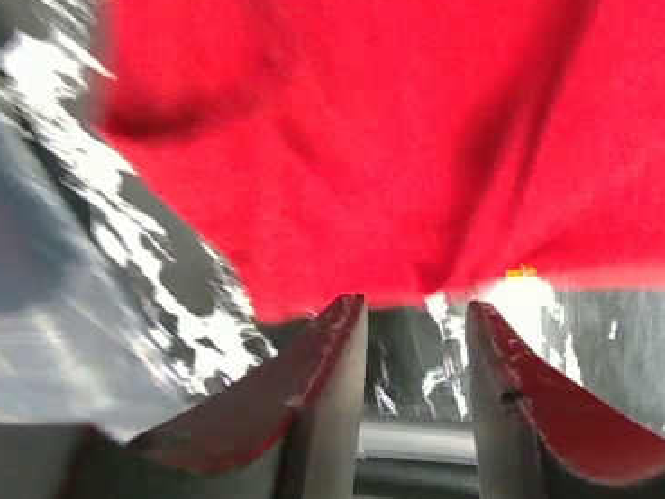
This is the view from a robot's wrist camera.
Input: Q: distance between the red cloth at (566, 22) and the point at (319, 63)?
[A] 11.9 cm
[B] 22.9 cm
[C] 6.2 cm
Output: C
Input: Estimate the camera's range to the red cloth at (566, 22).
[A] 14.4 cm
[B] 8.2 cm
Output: A
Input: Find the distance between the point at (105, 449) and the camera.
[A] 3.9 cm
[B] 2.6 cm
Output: A
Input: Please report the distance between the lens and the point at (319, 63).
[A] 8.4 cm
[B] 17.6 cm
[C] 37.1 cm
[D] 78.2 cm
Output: B
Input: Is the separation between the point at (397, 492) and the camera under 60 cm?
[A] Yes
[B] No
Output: A
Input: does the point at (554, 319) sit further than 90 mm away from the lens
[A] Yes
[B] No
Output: A
